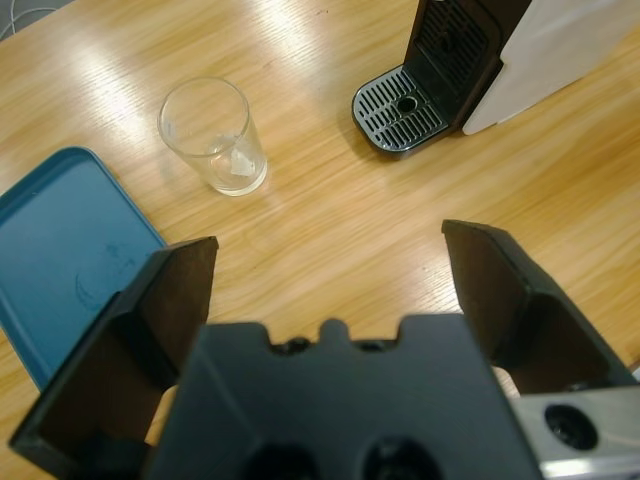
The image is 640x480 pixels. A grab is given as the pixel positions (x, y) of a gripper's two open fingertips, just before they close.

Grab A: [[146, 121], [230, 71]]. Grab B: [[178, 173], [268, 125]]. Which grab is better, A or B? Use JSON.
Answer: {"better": "B", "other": "slips"}

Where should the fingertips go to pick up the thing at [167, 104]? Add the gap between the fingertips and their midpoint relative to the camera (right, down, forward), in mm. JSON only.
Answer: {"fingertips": [[171, 160], [258, 108]], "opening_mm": 90, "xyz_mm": [-99, -111, 264]}

